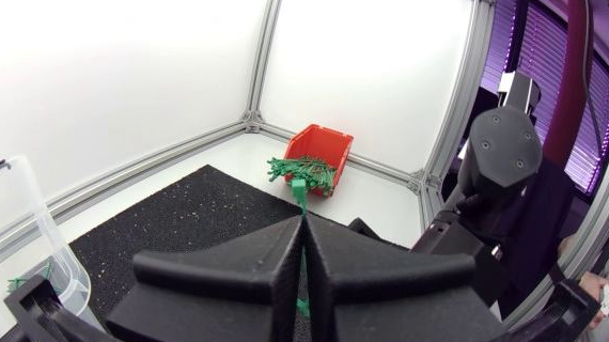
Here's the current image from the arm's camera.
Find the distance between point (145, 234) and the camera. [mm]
357
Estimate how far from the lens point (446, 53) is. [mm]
636
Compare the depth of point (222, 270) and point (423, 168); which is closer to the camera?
point (222, 270)
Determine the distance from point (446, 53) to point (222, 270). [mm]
868
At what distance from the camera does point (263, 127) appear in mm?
931
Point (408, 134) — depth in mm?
783
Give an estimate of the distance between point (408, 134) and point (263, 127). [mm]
548
